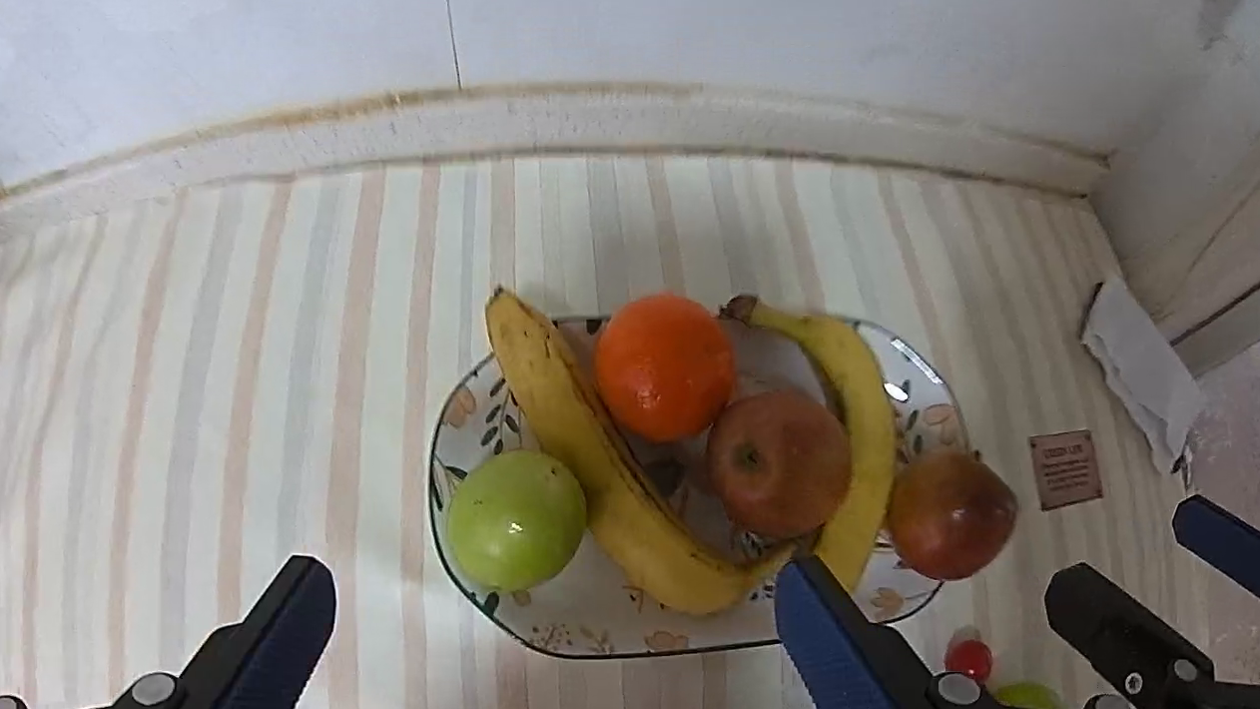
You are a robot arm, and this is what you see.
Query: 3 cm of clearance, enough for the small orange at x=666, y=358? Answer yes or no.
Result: no
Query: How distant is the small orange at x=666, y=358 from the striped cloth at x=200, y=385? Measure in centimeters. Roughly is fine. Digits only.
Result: 26
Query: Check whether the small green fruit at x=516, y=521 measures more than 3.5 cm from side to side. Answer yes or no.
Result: yes
